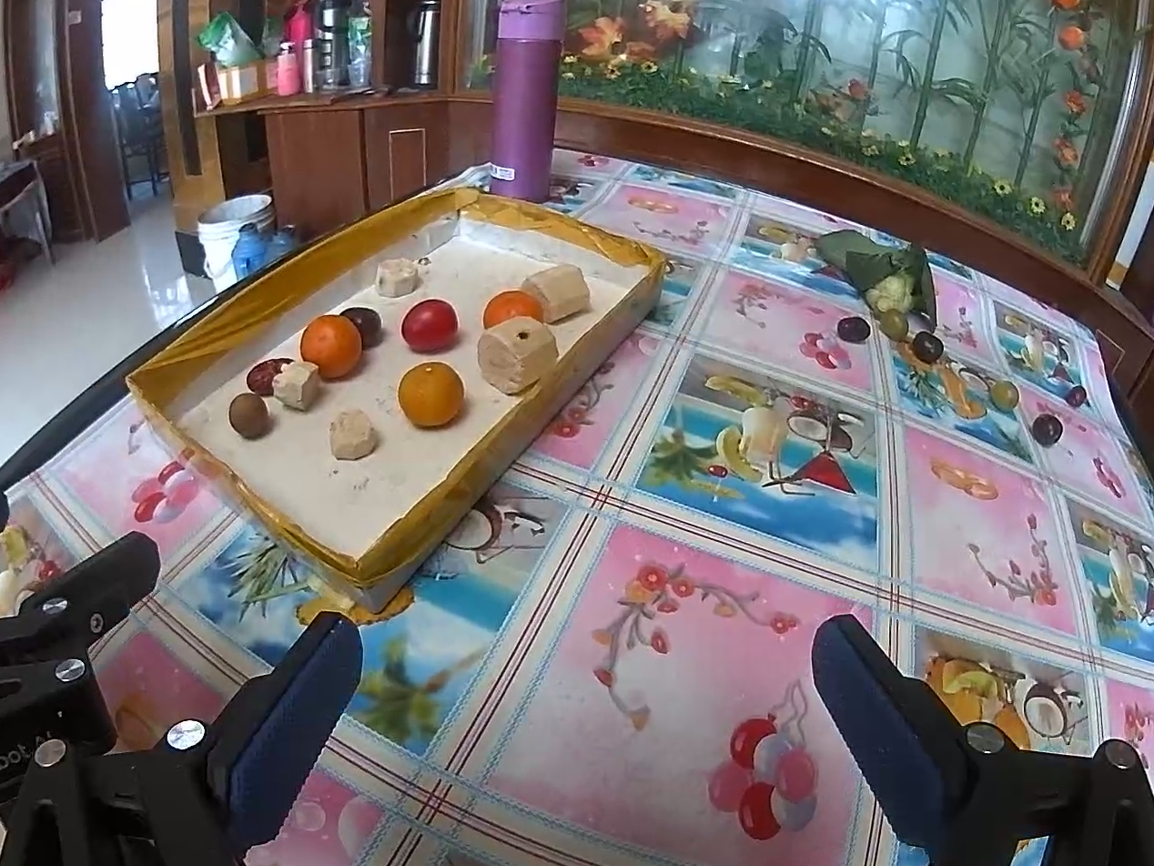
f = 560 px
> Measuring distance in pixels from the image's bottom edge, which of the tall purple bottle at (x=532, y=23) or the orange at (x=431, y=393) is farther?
The tall purple bottle.
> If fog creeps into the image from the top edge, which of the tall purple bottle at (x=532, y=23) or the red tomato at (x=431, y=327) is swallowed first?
The tall purple bottle.
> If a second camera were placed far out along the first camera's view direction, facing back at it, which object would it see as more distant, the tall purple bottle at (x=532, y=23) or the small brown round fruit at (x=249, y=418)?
The small brown round fruit.
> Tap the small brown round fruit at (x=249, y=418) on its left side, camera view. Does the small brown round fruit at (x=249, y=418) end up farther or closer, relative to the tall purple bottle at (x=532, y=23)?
Closer.
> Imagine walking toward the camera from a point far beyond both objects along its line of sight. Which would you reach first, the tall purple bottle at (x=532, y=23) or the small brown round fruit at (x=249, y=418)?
The tall purple bottle.
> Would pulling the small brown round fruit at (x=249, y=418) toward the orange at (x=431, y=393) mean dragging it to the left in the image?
No.
